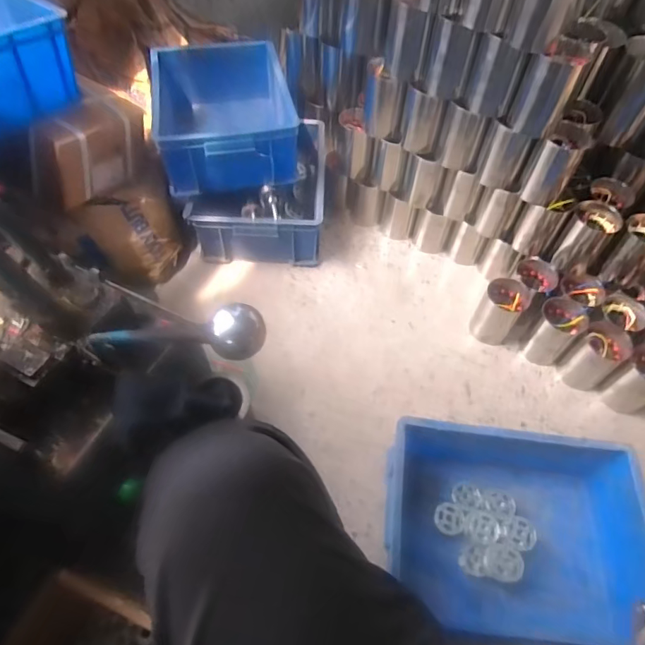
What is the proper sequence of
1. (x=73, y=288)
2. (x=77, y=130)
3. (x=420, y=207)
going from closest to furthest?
(x=73, y=288) < (x=77, y=130) < (x=420, y=207)

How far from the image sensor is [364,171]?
3.442 feet

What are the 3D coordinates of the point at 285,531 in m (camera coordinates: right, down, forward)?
(-0.028, 0.158, 0.348)

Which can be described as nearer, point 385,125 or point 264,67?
point 385,125

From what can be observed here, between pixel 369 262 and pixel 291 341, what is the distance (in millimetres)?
292

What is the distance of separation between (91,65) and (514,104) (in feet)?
3.160

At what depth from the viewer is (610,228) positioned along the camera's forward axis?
2.847ft

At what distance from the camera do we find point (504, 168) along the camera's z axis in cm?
87.3

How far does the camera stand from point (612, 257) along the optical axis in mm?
893

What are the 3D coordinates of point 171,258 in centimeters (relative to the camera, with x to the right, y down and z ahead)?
(-33.1, -14.0, 102.0)

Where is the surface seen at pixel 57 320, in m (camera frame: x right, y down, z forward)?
(-0.311, -0.002, 0.552)

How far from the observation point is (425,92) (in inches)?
33.97

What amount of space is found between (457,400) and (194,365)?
51.8 cm

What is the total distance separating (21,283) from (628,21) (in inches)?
43.82

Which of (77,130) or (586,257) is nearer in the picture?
(77,130)

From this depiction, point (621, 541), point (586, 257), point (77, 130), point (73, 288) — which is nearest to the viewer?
point (73, 288)

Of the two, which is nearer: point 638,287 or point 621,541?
point 621,541

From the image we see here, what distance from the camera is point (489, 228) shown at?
0.988 m

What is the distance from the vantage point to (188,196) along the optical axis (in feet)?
3.178

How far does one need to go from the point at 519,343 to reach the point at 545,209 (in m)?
0.281

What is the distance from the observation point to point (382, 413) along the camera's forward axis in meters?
0.884

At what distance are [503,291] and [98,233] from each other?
2.666ft

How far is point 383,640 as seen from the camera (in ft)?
1.173
